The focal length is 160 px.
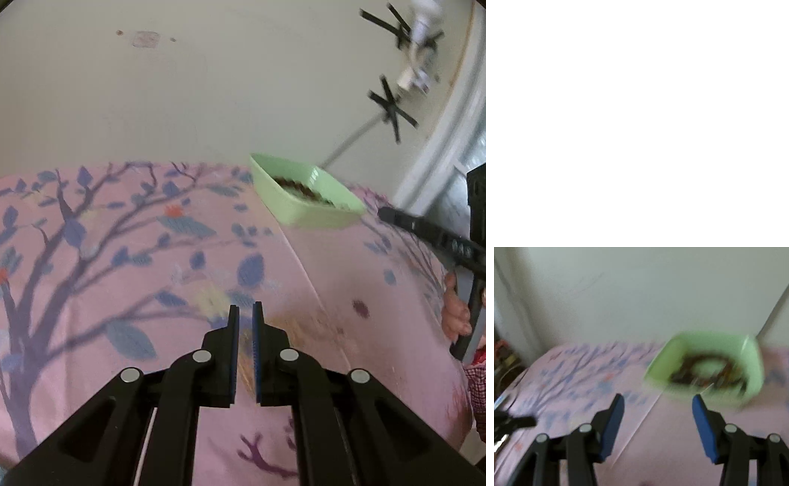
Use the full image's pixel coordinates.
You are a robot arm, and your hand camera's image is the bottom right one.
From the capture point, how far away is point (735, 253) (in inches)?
6.97

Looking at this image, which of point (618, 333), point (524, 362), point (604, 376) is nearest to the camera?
point (604, 376)

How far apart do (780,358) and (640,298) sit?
0.339m

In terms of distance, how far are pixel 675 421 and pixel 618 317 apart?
300 mm

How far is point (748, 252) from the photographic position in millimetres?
162

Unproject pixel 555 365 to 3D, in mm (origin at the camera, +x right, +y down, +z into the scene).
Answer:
(-311, -1, 503)

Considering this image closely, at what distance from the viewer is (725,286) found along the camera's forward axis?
22.7cm

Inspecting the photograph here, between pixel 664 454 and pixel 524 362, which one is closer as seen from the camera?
pixel 664 454

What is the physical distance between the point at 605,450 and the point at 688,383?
0.219 metres

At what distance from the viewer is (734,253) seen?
17.8 cm

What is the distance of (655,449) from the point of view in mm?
189

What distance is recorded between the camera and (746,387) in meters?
0.209

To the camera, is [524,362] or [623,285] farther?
[524,362]

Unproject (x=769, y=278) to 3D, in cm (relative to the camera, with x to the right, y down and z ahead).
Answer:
(21.5, -15.3, 16.8)

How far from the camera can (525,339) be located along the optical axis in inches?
26.38

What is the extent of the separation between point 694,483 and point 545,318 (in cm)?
73.6

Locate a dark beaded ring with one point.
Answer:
(706, 368)

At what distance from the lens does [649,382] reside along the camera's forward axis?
22.7cm
